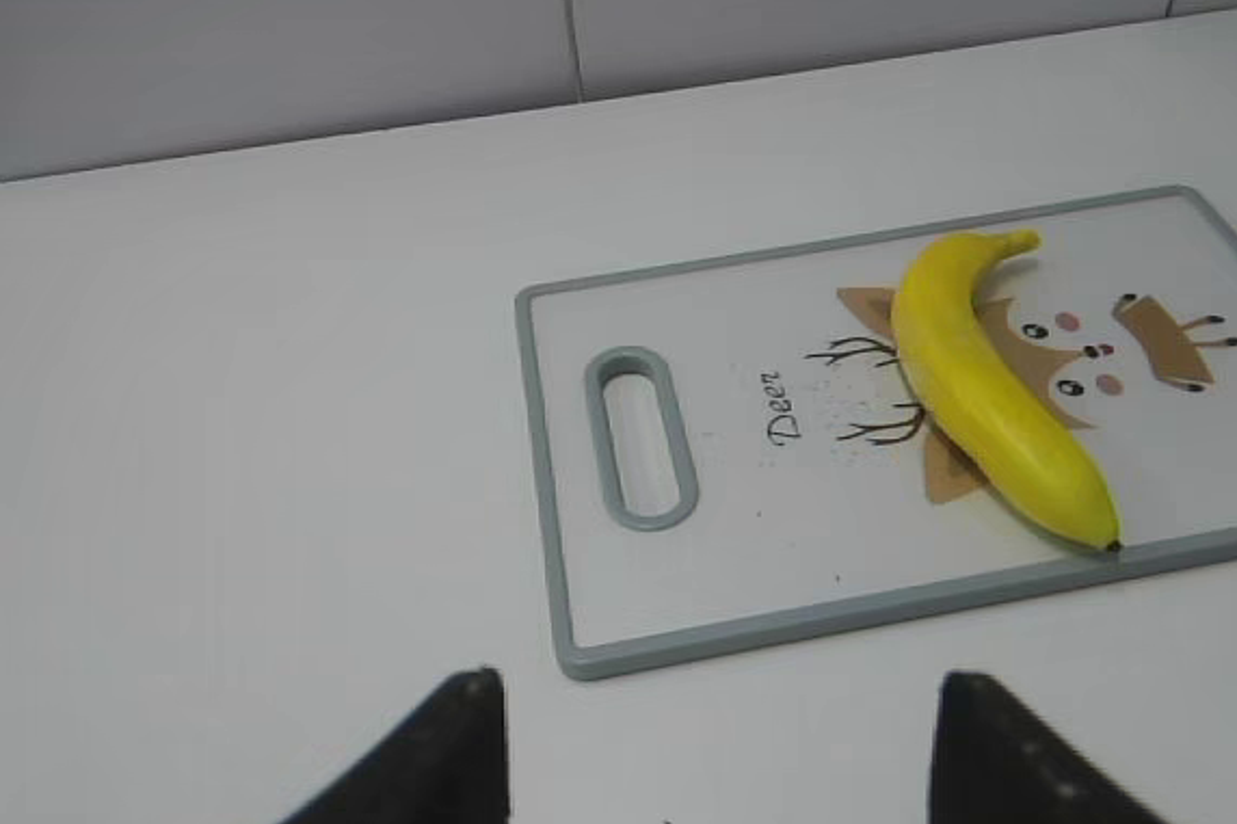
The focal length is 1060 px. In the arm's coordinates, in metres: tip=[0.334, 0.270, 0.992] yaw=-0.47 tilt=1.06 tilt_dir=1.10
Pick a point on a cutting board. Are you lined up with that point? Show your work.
Cutting board: at (649, 610)
Spot straight below the gripper: below the image
Gap right in the image ≈ -0.022 m
Gap up in the image ≈ 0.169 m
Image right, in the arm's axes = (cos(yaw), sin(yaw)) = (cos(-0.47), sin(-0.47)) = (0.892, -0.453)
Image up, in the arm's axes = (-sin(yaw), cos(yaw)) = (0.453, 0.892)
Move = gap right × image right + gap up × image up = -0.022 × (0.892, -0.453) + 0.169 × (0.453, 0.892) = (0.057, 0.161) m
Goal = tip + move = (0.334, 0.270) + (0.057, 0.161) = (0.391, 0.431) m
Length of the move = √(0.057² + 0.161²) = 0.171 m
Lined up (within 0.02 m)? 0.171 ≥ 0.02, so no
